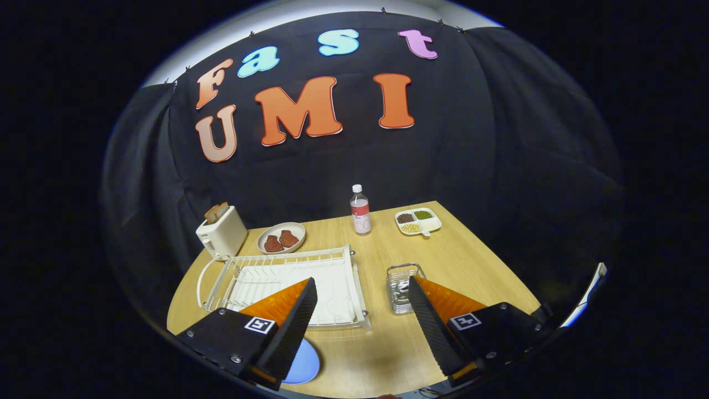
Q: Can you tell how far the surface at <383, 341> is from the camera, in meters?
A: That's 0.248m.
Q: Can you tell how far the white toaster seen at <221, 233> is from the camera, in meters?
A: That's 0.493m.
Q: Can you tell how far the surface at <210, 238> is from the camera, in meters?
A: That's 0.461m.
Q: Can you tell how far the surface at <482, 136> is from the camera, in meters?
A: That's 0.631m.
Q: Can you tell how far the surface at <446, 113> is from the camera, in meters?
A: That's 0.629m.
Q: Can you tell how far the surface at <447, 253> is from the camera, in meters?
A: That's 0.464m.
